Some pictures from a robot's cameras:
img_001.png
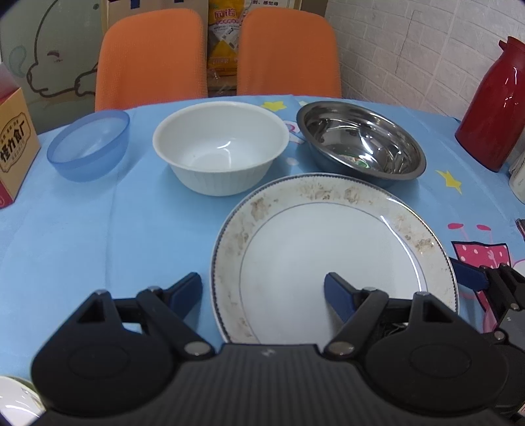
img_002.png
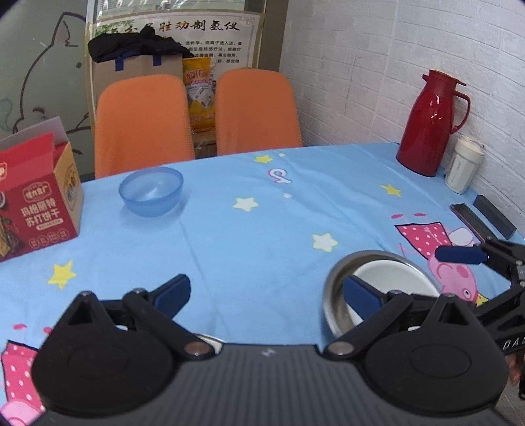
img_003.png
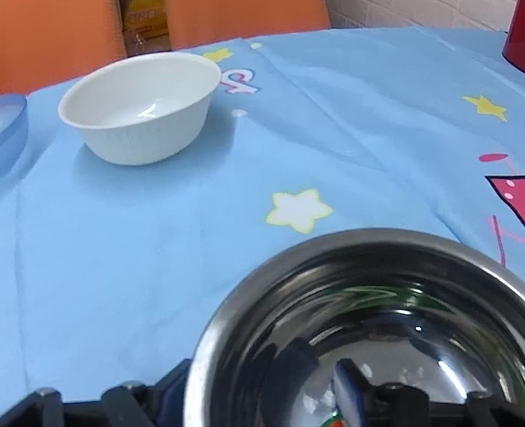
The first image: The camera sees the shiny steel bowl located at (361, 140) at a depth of 256 millimeters.
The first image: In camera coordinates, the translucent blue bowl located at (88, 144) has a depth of 219 millimeters.
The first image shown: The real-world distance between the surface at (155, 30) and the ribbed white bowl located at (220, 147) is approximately 596 millimeters.
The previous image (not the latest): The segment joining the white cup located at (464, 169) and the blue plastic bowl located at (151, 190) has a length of 709 millimeters.
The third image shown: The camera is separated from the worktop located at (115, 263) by 203 millimeters.
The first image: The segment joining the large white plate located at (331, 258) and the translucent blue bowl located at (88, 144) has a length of 289 millimeters.
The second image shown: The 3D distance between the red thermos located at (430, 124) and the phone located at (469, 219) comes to 263 millimeters.
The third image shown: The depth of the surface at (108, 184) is 252 millimeters.
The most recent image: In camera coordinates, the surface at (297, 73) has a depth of 365 millimeters.
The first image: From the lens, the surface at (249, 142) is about 233 millimeters away.
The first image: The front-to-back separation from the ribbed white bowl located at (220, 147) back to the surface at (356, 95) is 633 millimeters.
